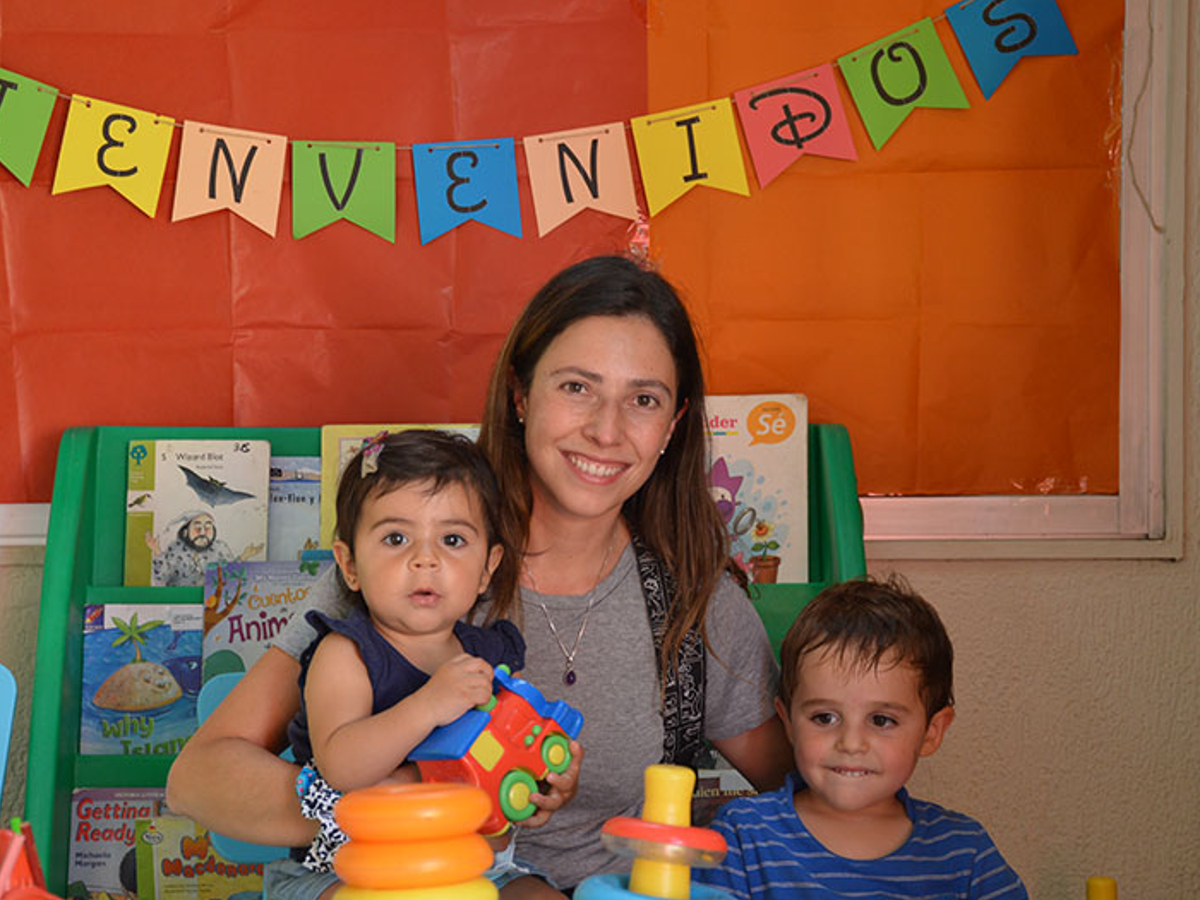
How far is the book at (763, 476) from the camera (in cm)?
213.1
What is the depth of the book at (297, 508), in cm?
215.0
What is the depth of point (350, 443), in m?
2.119
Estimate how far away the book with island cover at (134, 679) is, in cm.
207.0
